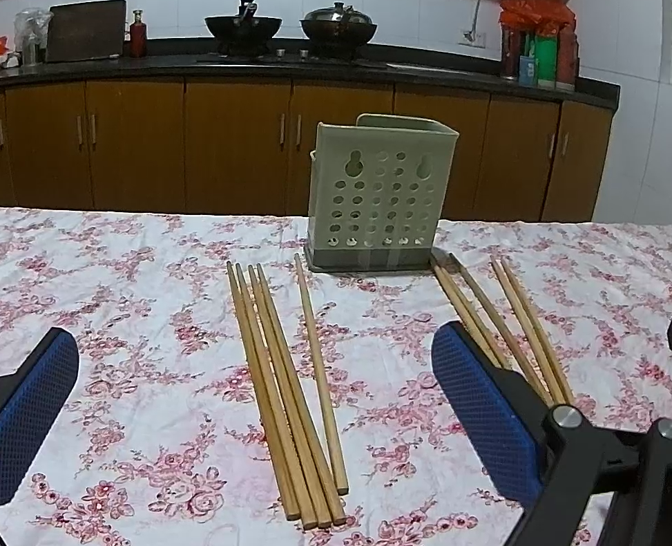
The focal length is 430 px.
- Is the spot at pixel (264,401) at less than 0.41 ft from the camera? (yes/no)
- no
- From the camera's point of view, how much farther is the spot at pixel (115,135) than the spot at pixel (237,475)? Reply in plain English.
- Something like 3.8 ft.
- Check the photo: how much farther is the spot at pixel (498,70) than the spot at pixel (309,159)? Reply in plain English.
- 1.6 ft.
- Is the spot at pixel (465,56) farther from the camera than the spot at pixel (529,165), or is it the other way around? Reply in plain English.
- The spot at pixel (465,56) lies farther out.
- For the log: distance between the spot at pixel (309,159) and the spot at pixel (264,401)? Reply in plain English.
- I'd say 4.5 ft.
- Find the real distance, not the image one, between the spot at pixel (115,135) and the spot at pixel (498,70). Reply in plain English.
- Looks like 6.4 ft.
